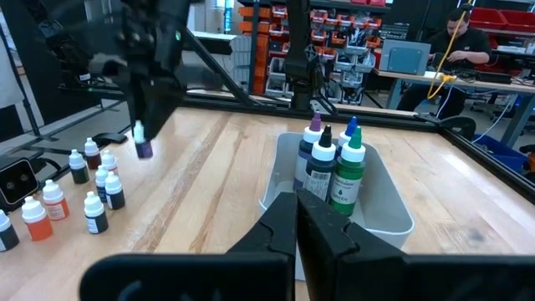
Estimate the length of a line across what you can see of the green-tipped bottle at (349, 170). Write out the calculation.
Real size: about 3.2 cm
Edge pixels: (336, 167), (362, 173)
Size in pixels = sqrt((362 - 336)^2 + (173 - 167)^2) = 27 px
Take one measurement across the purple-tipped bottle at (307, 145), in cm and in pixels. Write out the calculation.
Real size: about 11.3 cm
Edge pixels: (293, 187), (319, 113)
Size in pixels = sqrt((319 - 293)^2 + (187 - 113)^2) = 78 px
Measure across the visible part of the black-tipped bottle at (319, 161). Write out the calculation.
Real size: about 3.4 cm
Edge pixels: (308, 159), (335, 165)
Size in pixels = sqrt((335 - 308)^2 + (165 - 159)^2) = 28 px
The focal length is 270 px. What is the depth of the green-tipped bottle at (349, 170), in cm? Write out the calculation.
Distance = focal length * real size / size in pixels = 270 * 3.2 / 27 = 32.0 cm
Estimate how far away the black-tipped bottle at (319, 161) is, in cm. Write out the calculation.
Distance = focal length * real size / size in pixels = 270 * 3.4 / 28 = 32.8 cm
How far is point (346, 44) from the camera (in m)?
2.113
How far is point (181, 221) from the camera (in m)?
0.327
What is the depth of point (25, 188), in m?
0.327
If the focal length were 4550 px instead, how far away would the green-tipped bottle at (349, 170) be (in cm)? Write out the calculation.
Distance = focal length * real size / size in pixels = 4550 * 3.2 / 27 = 539.3 cm
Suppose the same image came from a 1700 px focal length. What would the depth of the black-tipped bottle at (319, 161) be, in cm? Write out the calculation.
Distance = focal length * real size / size in pixels = 1700 * 3.4 / 28 = 206.4 cm
